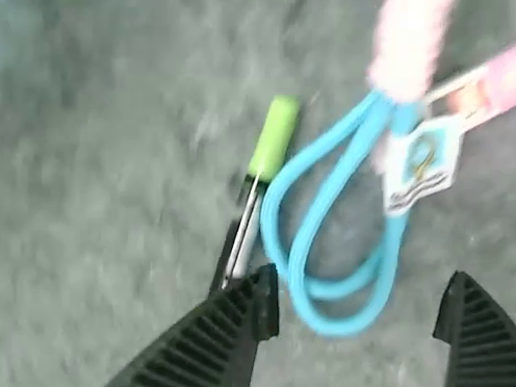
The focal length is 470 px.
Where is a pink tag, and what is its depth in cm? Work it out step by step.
Position in the image: (496, 81)
Opposite edges: (479, 65), (503, 112)
Size in pixels = √((503 − 479)² + (112 − 65)²) = 53 px
True size ≈ 1.7 cm
Distance = focal length × true size / size in pixels = 470 × 1.7 / 53 = 15.1 cm
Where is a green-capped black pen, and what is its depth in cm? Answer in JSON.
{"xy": [269, 137], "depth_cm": 15.1}
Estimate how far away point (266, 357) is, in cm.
17.7
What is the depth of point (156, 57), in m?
0.153
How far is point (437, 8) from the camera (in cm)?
13.5
